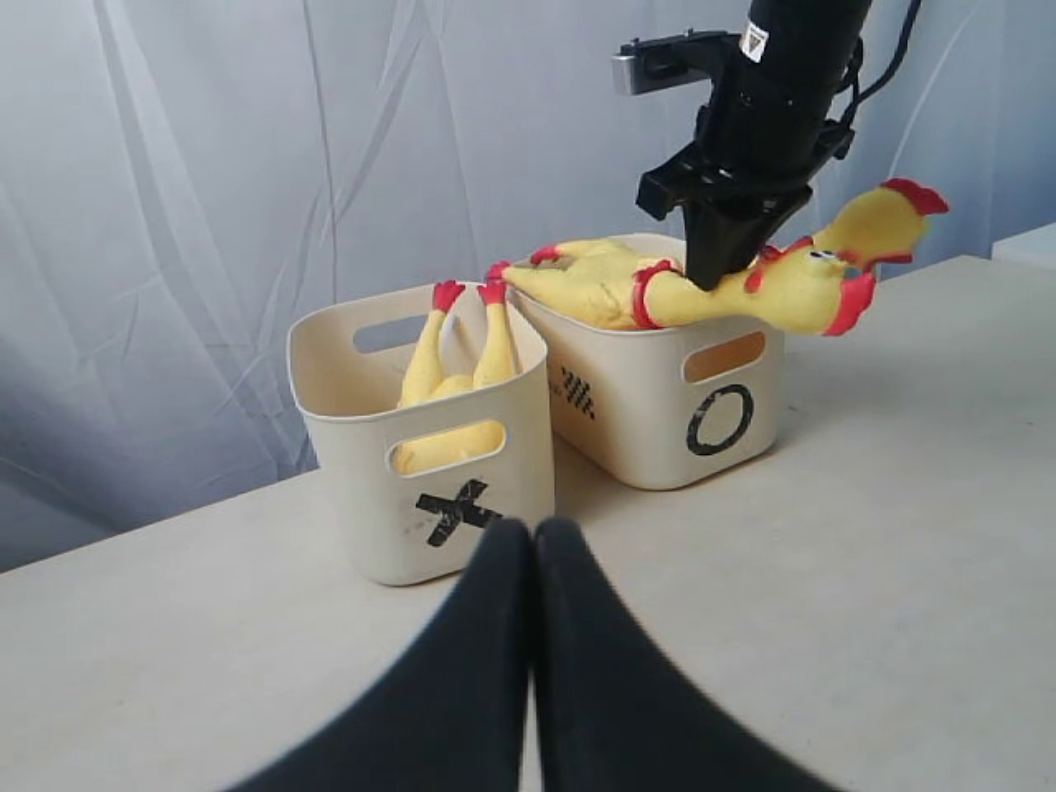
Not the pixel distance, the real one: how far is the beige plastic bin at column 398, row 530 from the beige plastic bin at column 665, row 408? 21.4 centimetres.
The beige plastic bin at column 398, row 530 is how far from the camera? 54.9 centimetres.
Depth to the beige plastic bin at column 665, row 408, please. 60.5 centimetres.
